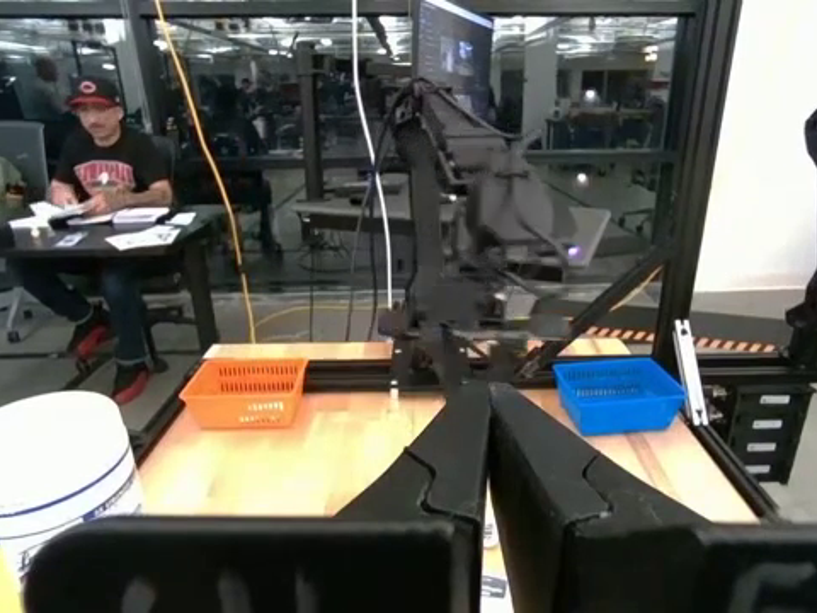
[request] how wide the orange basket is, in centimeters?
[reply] 15.9 cm
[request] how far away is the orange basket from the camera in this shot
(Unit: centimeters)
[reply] 73.1 cm
